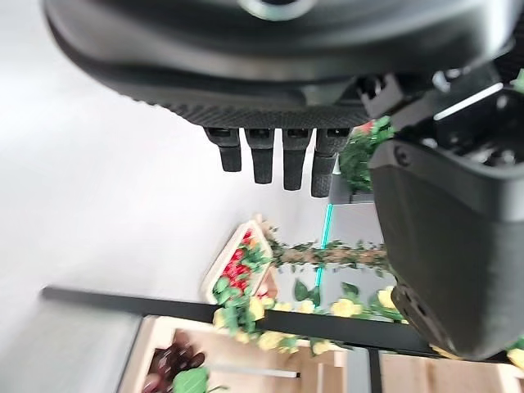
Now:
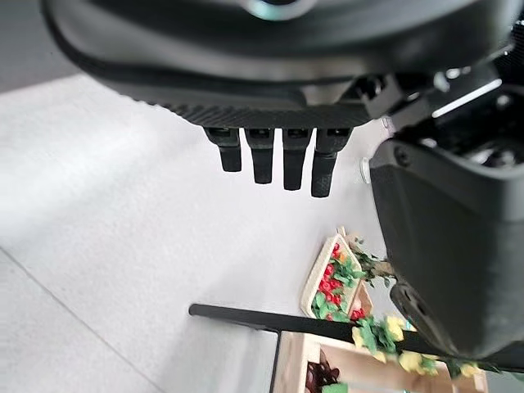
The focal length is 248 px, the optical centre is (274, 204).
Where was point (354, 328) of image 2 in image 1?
[217, 310]
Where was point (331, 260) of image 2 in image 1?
[240, 246]
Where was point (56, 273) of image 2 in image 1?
out of view
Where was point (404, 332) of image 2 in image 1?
[267, 311]
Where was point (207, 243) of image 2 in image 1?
[78, 216]
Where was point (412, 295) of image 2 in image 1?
on the gripper
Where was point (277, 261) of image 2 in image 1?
[177, 244]
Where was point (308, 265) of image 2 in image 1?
[215, 250]
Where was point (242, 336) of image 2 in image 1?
[121, 325]
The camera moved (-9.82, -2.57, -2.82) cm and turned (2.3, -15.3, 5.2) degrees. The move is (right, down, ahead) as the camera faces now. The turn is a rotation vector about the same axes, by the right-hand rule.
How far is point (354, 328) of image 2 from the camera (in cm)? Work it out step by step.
In image 1: (217, 310)
Lens distortion: small
With the camera's turn undone = (217, 310) rotated by (-2.3, 15.3, -5.2) degrees = (294, 322)
Parallax in x = 294 − 354 = -60 px
Pixels from centre = 294 − 274 = 20 px
Depth = (focal length × move right − pixels from centre × move ahead) / parallax = (248 × (-9.82) − 20 × (-2.82)) / (-60) = (-2435.36 − (-56.4)) / (-60) = -2378.96 / (-60) = 39.6 cm
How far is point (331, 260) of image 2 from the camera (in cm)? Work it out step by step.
In image 1: (240, 246)
Lens distortion: small
With the camera's turn undone = (240, 246) rotated by (-2.3, 15.3, -5.2) degrees = (311, 256)
Parallax in x = 311 − 331 = -20 px
Pixels from centre = 311 − 274 = 37 px
Depth = (focal length × move right − pixels from centre × move ahead) / parallax = (248 × (-9.82) − 37 × (-2.82)) / (-20) = (-2435.36 − (-104.34)) / (-20) = -2331.02 / (-20) = 116.6 cm
